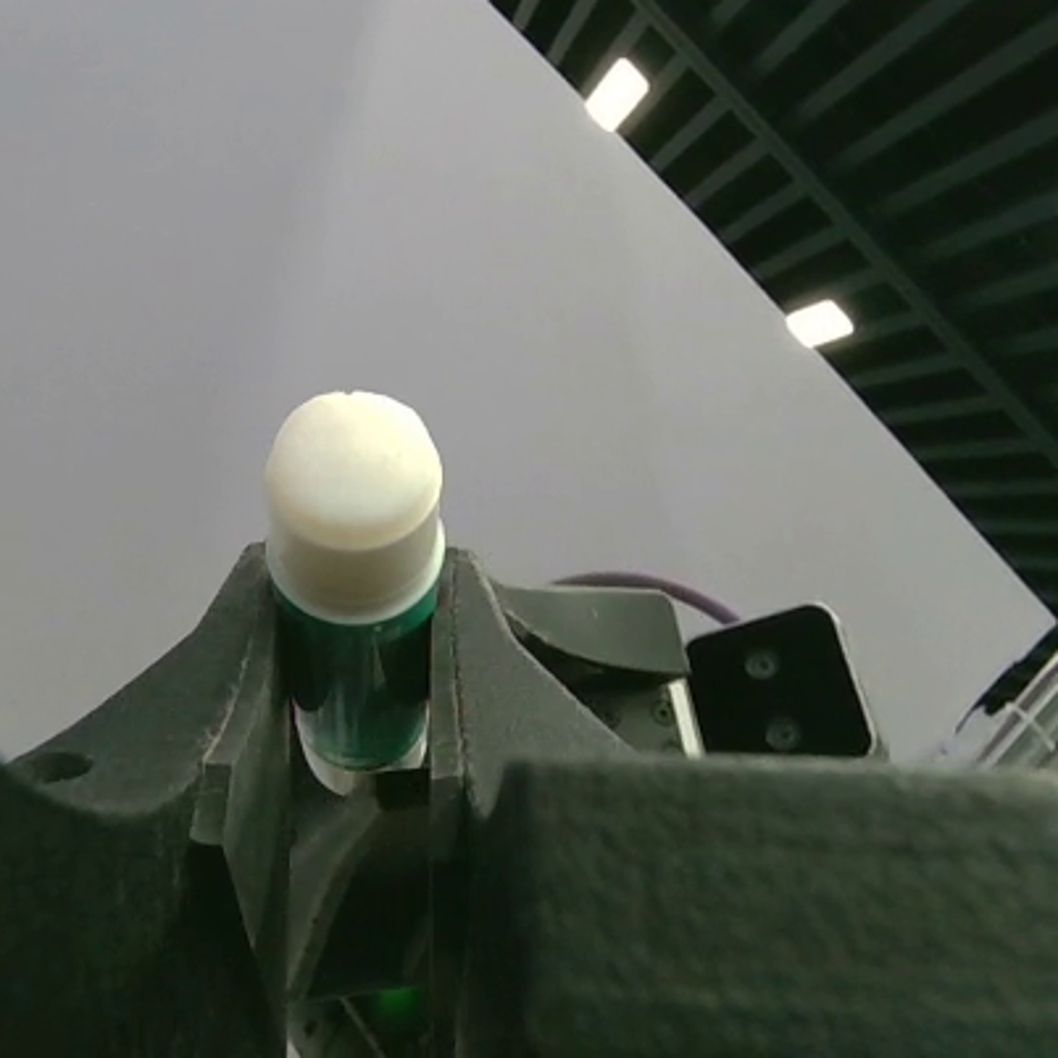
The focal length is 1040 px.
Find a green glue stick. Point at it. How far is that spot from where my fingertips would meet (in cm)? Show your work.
Where the fingertips would meet: pixel (370, 570), depth ≈ 14.9 cm
Green glue stick: pixel (351, 464), depth ≈ 10.3 cm
Forward = object depth - fingertip depth = 10.3 - 14.9 = -4.6 cm
Right of the fingertips ≈ 0.0 cm
Down from the fingertips ≈ -1.6 cm
Total distance = √(forward² + right² + down²) = √((-4.6)² + 0.0² + (-1.6)²) = 4.9 cm
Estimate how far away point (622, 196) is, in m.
0.857
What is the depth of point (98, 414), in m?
0.810
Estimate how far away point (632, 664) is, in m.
0.232
